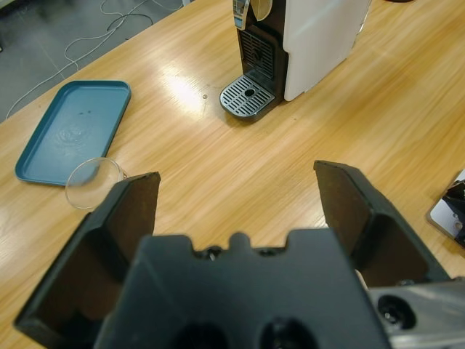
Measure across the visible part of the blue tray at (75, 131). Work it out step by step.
Physical size ≈ 23.8 cm
Edge pixels: (47, 183), (103, 80)
Size in pixels = √((103 - 47)² + (183 - 80)²) = 117 px
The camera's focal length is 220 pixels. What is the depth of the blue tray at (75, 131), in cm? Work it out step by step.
Distance = focal length · physical size / size in pixels = 220 · 23.8 / 117 = 44.8 cm
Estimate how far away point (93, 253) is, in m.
0.074
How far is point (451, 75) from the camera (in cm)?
38.6
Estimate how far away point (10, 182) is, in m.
0.389
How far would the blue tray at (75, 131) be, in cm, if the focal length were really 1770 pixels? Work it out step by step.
Distance = focal length · physical size / size in pixels = 1770 · 23.8 / 117 = 360.1 cm
